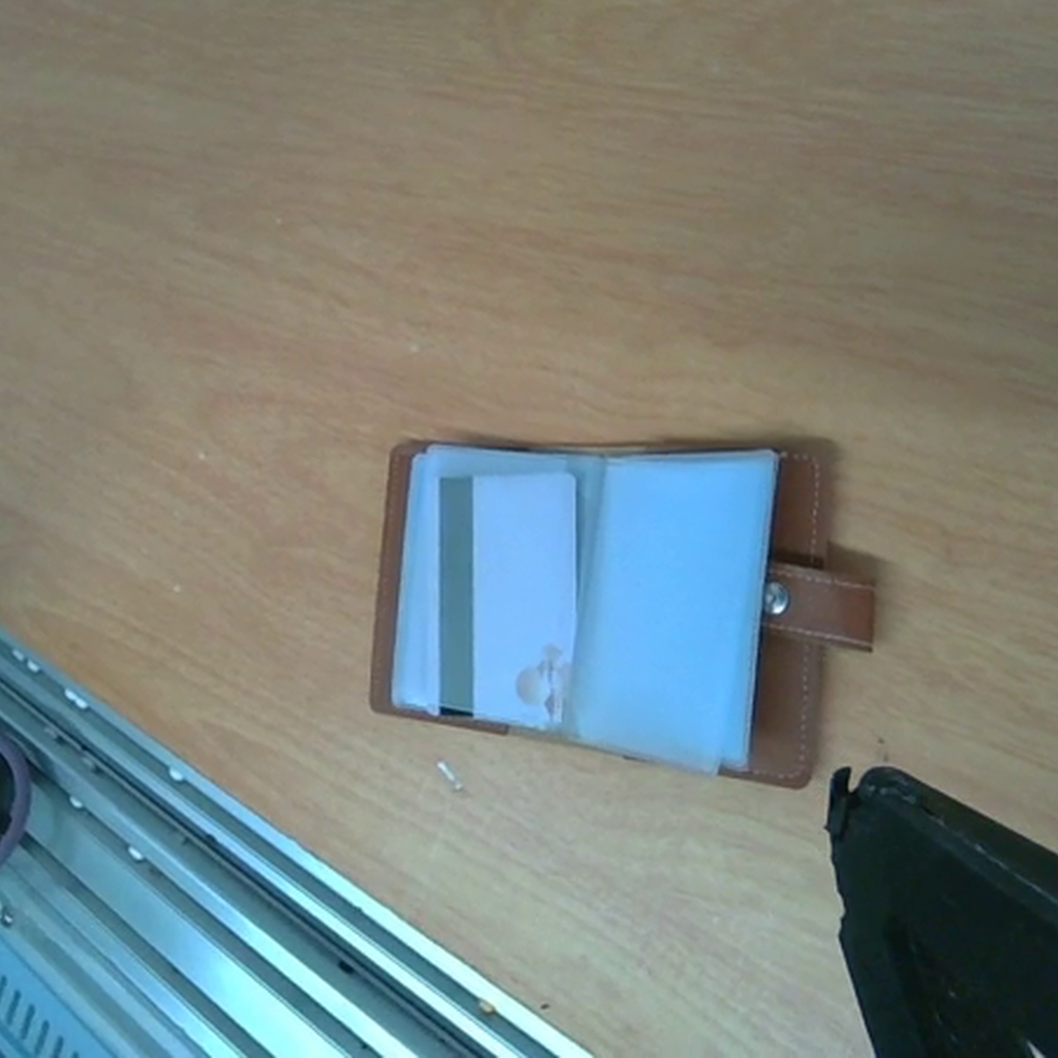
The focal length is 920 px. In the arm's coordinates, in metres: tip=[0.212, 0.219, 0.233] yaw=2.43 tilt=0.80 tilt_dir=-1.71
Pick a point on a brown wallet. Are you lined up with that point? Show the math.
Brown wallet: pixel (823, 604)
Where the gripper would land if it went straight down: (742, 723)
Error right in the image ≈ 0.024 m
Error up in the image ≈ 0.034 m
Image right, in the arm's axes = (cos(yaw), sin(yaw)) = (cos(2.43), sin(2.43)) = (-0.757, 0.653)
Image up, in the arm's axes = (-sin(yaw), cos(yaw)) = (-0.653, -0.757)
Move = error right * image right + error up * image up = 0.024 * (-0.757, 0.653) + 0.034 * (-0.653, -0.757) = (-0.040, -0.010) m
Goal = tip + move = (0.212, 0.219) + (-0.040, -0.010) = (0.172, 0.209) m
Length of the move = sqrt((-0.040)^2 + (-0.010)^2) = 0.041 m
Lined up (within 0.02 m)? 0.041 >= 0.02, so no
